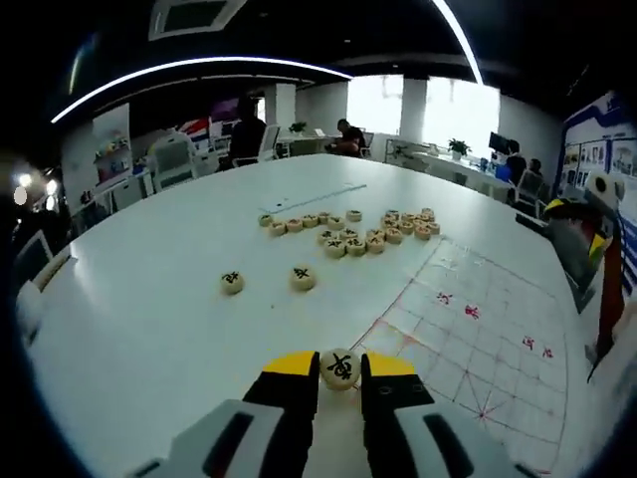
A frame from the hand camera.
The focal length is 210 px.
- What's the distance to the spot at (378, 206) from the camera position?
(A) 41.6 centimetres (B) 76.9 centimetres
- A
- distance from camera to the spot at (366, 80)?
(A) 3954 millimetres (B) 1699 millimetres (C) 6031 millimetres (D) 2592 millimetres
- A
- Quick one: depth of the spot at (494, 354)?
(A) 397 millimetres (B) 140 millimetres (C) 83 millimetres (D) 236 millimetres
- B
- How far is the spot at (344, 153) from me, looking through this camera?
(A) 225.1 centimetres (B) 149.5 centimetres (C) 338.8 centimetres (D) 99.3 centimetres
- C
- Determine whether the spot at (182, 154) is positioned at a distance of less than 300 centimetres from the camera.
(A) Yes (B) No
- A
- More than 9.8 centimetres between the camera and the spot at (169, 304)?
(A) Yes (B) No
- A
